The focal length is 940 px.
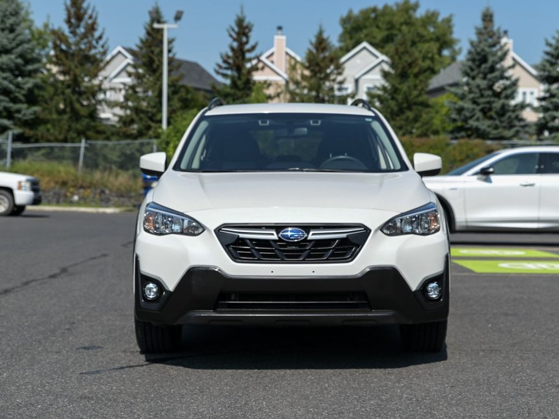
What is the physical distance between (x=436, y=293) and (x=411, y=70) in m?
57.4

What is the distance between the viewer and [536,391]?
5.17m

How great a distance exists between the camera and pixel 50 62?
61759 mm

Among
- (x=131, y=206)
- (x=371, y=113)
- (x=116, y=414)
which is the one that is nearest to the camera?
(x=116, y=414)

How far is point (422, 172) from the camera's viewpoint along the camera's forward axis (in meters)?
6.97

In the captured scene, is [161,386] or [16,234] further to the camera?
[16,234]

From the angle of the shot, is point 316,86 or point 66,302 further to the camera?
point 316,86

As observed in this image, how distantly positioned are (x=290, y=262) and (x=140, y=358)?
1368mm

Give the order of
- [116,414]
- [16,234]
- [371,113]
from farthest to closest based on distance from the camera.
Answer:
[16,234]
[371,113]
[116,414]

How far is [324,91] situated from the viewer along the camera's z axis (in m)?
62.0

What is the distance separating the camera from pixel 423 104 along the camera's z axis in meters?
61.6

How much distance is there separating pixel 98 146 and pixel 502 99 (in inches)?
1170

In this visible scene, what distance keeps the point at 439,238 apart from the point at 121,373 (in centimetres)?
209

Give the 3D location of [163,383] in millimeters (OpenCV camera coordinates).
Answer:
(-662, 995, 5369)

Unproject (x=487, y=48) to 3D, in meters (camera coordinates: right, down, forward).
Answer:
(12.54, -9.70, 56.34)

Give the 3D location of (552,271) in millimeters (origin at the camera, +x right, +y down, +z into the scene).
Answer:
(3491, 791, 11977)

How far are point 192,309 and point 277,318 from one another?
0.51 m

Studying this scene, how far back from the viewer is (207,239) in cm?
551

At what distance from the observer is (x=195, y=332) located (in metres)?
7.18

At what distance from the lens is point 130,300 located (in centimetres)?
885

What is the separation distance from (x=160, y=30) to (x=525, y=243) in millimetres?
52441

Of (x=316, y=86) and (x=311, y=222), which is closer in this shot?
(x=311, y=222)

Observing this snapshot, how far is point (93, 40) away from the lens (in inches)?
2511
